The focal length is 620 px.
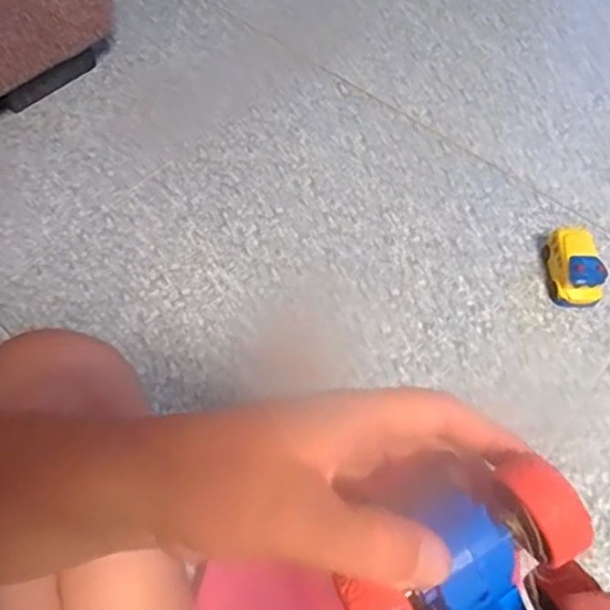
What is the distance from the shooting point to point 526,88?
95.3 cm

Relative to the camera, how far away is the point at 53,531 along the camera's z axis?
0.265 m

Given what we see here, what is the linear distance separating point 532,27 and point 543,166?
0.328m

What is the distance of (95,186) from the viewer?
837 mm

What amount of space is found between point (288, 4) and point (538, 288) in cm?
69.3

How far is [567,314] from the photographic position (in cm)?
75.3

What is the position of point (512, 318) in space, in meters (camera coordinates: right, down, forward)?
(0.248, 0.015, 0.747)

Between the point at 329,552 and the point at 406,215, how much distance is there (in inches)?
25.82

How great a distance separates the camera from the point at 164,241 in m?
0.792

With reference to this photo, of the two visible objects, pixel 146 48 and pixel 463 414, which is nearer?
pixel 463 414

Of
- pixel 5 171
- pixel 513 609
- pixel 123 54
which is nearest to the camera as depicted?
pixel 513 609

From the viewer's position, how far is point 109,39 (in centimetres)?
98.3

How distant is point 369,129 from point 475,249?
0.831 ft

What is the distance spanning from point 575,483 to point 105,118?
794mm

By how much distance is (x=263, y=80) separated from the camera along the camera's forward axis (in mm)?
953

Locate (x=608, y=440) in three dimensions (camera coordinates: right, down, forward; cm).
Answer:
(32.2, 14.2, 67.9)

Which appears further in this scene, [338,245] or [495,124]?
[495,124]

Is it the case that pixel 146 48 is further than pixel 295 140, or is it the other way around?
pixel 146 48

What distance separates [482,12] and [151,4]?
0.590 meters

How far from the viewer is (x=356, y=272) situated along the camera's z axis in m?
0.777

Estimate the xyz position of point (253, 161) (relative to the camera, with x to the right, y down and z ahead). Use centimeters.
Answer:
(-7.5, -20.6, 86.6)

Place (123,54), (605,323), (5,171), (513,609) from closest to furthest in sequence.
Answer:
(513,609) → (605,323) → (5,171) → (123,54)

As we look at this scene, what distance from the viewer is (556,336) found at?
29.07 inches
